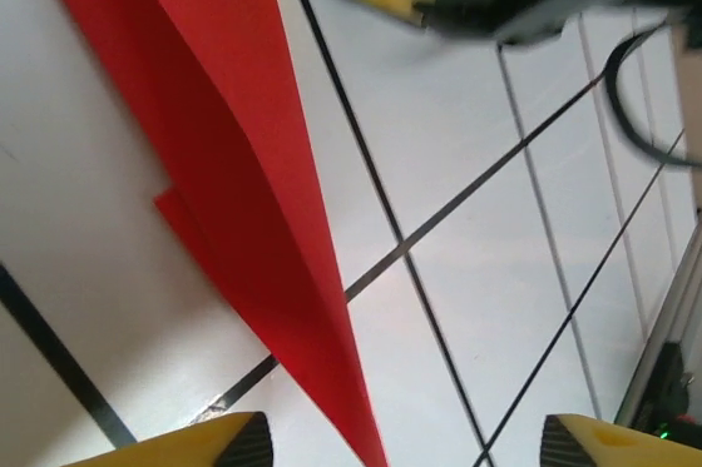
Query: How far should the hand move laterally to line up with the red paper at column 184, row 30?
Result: 5.1 cm to the left, more or less.
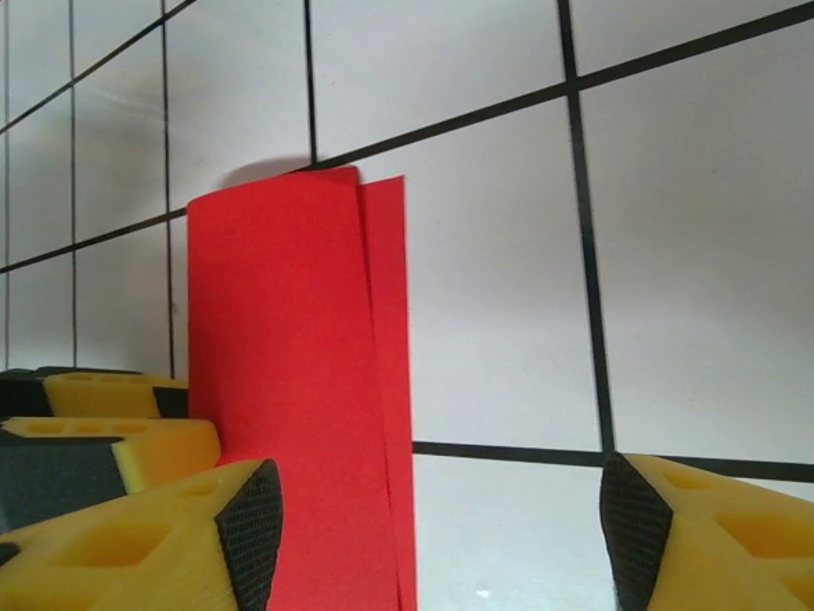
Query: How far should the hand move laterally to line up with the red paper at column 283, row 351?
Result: 5.6 cm to the left, more or less.
